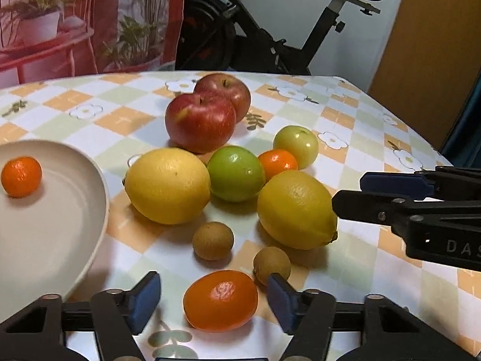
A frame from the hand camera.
the small brown-yellow round fruit @ (212, 241), width
Round it. Spell it out.
three centimetres

For the cream plate and the exercise bike, whose distance to the camera is larger?
the exercise bike

How far is the small brown-yellow round fruit @ (212, 241) away from the cream plate @ (8, 253)? Round it. Spell it out.
fifteen centimetres

